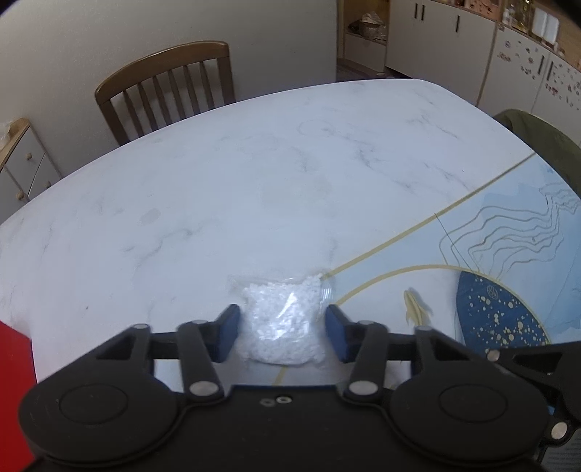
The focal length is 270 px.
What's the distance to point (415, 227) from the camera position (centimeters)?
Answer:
20.9 centimeters
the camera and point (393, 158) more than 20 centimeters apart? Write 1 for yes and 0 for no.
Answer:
1
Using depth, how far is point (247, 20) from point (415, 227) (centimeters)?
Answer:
98.0 centimeters
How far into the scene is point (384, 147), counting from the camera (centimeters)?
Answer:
27.3 centimeters
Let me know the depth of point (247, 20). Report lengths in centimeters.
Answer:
71.3 centimeters
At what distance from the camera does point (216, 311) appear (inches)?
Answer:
7.0 inches
